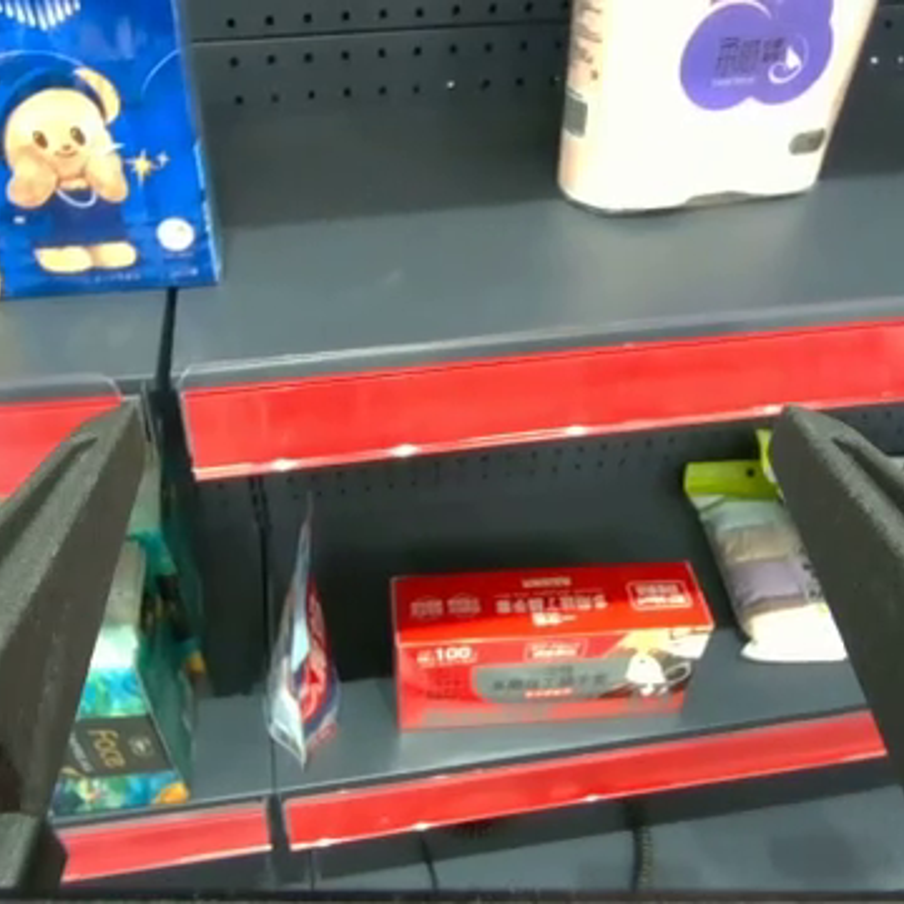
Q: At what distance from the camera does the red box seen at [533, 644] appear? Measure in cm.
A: 62.0
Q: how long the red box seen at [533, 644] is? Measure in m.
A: 0.239
